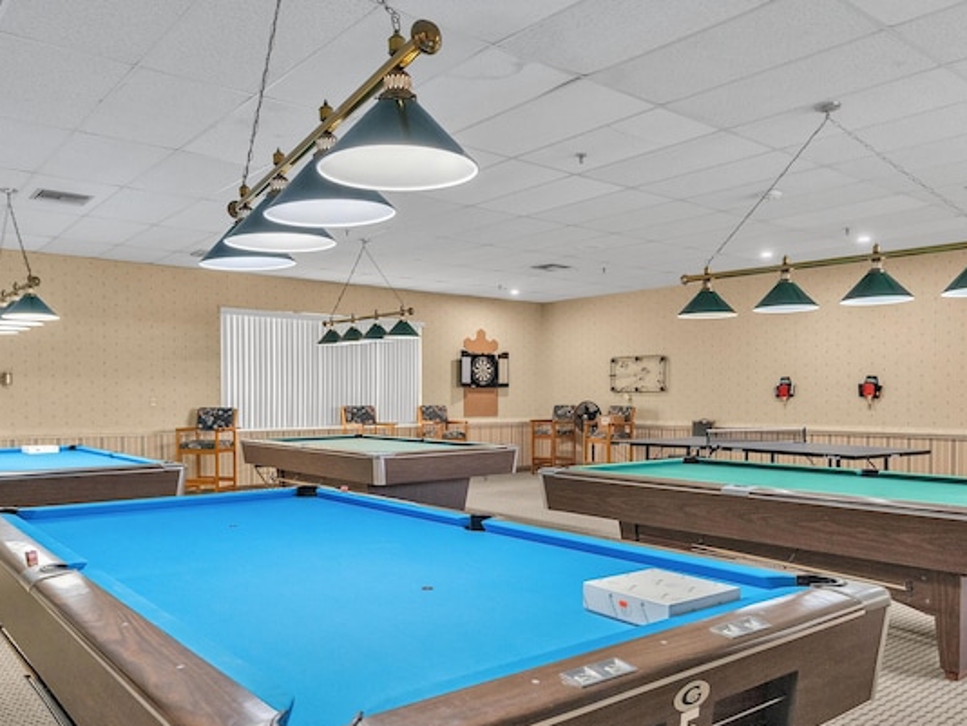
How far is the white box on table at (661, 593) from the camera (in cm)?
165.4
